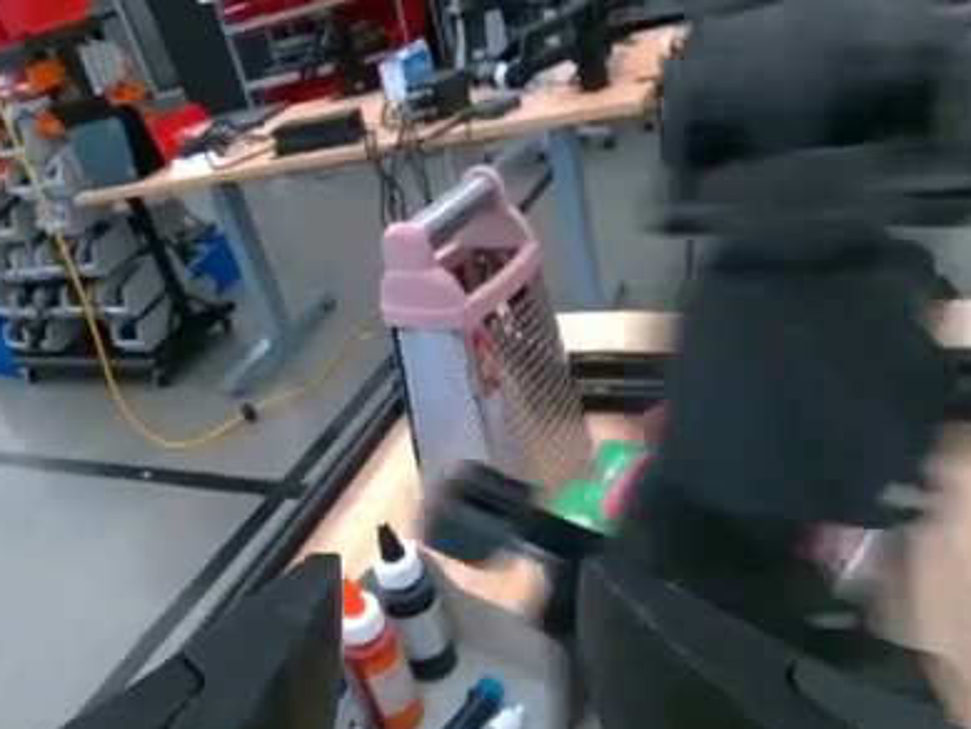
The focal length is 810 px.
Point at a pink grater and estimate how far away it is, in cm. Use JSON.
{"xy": [465, 303], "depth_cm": 52.3}
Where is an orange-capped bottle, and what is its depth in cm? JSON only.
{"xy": [375, 660], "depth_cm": 45.9}
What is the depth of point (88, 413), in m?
3.201
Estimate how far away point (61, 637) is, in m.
2.092
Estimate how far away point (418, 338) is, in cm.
55.3
